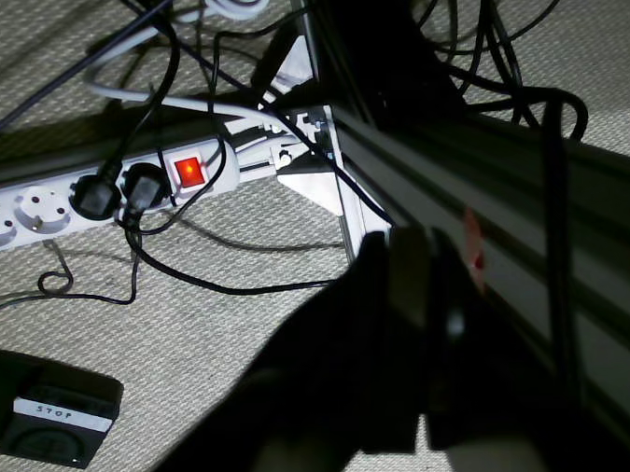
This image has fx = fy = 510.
Is point <126, 292> less than 0.89 m away from where the picture was taken? Return JSON. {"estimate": true}
Is the white power strip at <53, 209> less than 0.2 m away from where the picture was taken? Return JSON. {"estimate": false}
Is point <181, 277> less than 1.1 m away from where the picture was taken? Return JSON. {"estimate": true}
Is point <146, 165> less than 1 m away from where the picture was taken? Return JSON. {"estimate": true}
Is point <204, 290> less than 0.3 m away from where the picture was taken? Return JSON. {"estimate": false}
Is point <264, 320> less than 1 m away from where the picture was taken? Return JSON. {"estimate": true}
